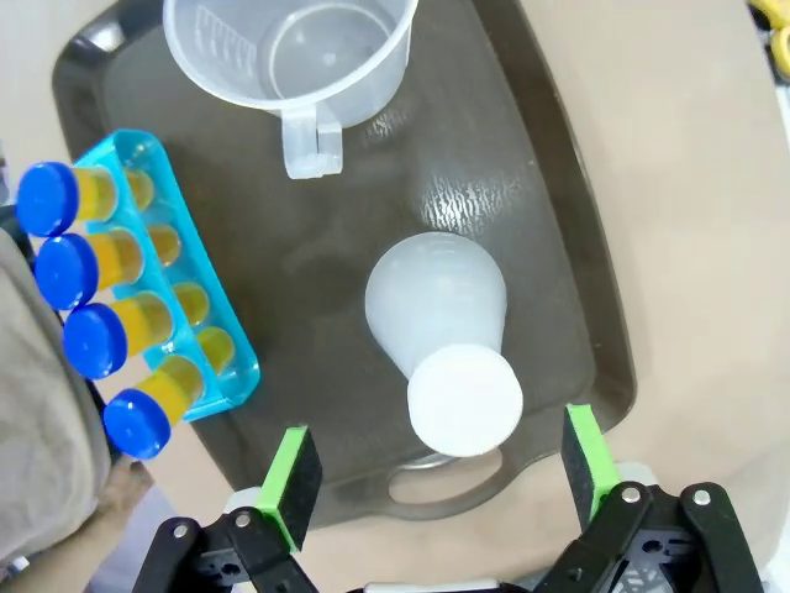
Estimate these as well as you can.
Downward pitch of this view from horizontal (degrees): 75
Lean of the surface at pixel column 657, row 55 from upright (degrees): 90
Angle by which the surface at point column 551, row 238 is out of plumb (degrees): 88
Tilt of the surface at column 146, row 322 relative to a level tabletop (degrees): 88
